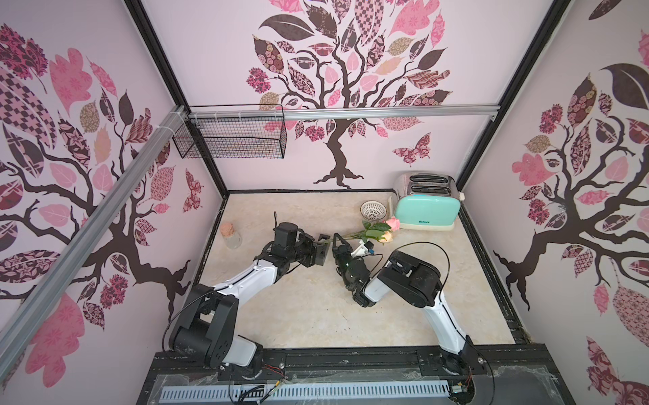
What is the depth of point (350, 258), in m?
0.84
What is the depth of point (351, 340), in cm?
80.3
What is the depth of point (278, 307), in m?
0.88
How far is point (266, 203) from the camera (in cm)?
120.0
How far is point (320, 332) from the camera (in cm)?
81.7
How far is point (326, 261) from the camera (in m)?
0.99
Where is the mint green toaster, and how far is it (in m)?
(420, 207), 1.016 m
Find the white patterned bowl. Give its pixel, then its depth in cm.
(373, 209), 112.8 cm
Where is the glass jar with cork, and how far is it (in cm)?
(233, 239), 98.4 cm
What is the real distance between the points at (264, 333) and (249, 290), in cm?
36.6
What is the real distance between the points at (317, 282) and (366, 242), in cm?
24.2
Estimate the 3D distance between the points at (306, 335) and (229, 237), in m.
0.48
